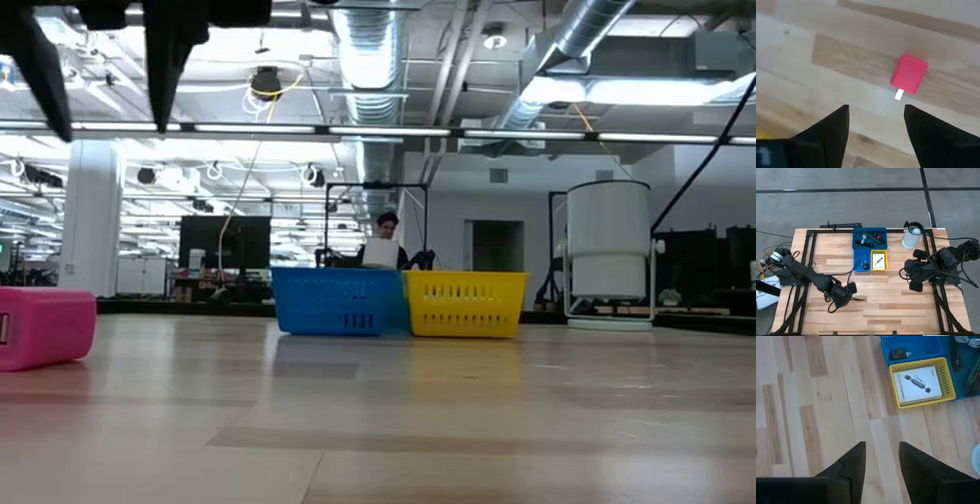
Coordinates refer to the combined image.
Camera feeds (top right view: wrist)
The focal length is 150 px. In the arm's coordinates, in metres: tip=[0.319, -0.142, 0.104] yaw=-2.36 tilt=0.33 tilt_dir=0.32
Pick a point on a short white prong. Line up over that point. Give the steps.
Short white prong: pixel (899, 94)
Where the gripper would land: (893, 87)
Error right in the picture ≈ 0.006 m
Error up in the picture ≈ -0.016 m
Picture right, in the arm's axes = (cos(yaw), sin(yaw)) = (cos(-2.36), sin(-2.36)) = (-0.710, -0.704)
Picture up, in the arm's axes = (-sin(yaw), cos(yaw)) = (0.704, -0.710)
Move = error right × picture right + error up × picture up = 0.006 × (-0.710, -0.704) + (-0.016) × (0.704, -0.710) = (-0.016, 0.007) m
Goal = tip + move = (0.319, -0.142) + (-0.016, 0.007) = (0.303, -0.135) m
Length of the move = √((-0.016)² + 0.007²) = 0.017 m
Lined up before the move (within 0.02 m)? 0.017 < 0.02, so yes
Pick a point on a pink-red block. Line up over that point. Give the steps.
Pink-red block: pixel (909, 74)
Where the gripper would land: (893, 87)
Error right in the picture ≈ 0.018 m
Error up in the picture ≈ 0.018 m
Picture right, in the arm's axes = (cos(yaw), sin(yaw)) = (cos(-2.36), sin(-2.36)) = (-0.710, -0.704)
Picture up, in the arm's axes = (-sin(yaw), cos(yaw)) = (0.704, -0.710)
Move = error right × picture right + error up × picture up = 0.018 × (-0.710, -0.704) + 0.018 × (0.704, -0.710) = (0.000, -0.025) m
Goal = tip + move = (0.319, -0.142) + (0.000, -0.025) = (0.319, -0.167) m
Length of the move = √(0.000² + (-0.025)²) = 0.025 m
Lined up before the move (within 0.02 m)? 0.025 ≥ 0.02, so no
